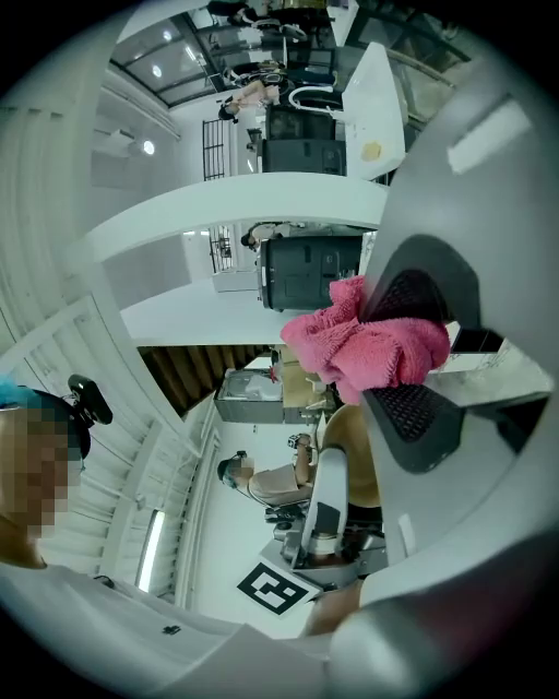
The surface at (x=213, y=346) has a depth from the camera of 2.46 m.
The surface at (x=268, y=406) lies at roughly 1.89 m from the camera.
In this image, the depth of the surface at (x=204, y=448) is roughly 2.82 m.
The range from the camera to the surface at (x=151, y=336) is 1.33 m.
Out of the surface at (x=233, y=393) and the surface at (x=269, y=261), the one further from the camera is the surface at (x=233, y=393).
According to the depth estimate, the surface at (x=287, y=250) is 1.02 m from the camera.
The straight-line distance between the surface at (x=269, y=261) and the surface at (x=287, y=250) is 0.15 m.
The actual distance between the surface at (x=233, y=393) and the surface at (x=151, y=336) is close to 1.11 m.
